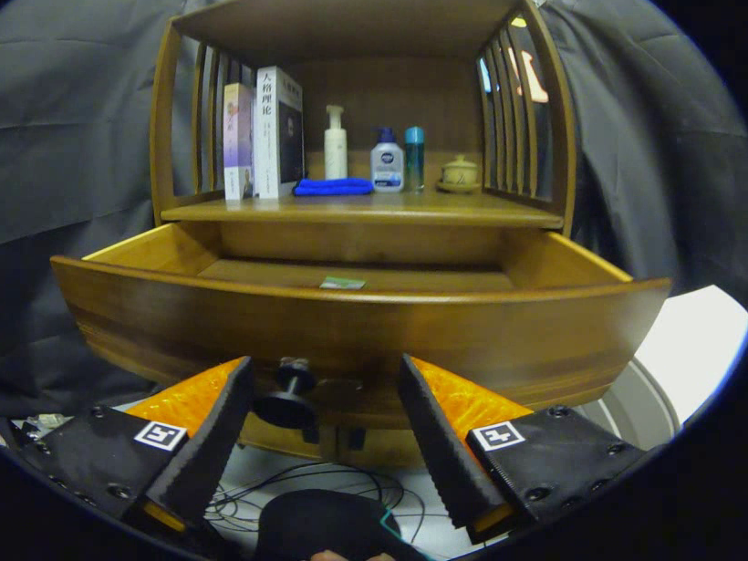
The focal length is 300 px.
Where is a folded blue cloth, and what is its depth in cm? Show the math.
Position in the image: (333, 187)
Endpoints: (294, 188), (374, 186)
Size in pixels = √((374 - 294)² + (188 - 186)²) = 80 px
True size ≈ 13.8 cm
Distance = focal length × true size / size in pixels = 300 × 13.8 / 80 = 51.8 cm
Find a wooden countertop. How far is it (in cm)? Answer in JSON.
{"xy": [372, 210], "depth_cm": 33.8}
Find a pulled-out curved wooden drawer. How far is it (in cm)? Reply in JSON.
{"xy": [363, 328], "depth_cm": 14.4}
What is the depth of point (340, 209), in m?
0.352
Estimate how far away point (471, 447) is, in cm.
6.2
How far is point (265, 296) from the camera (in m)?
0.147
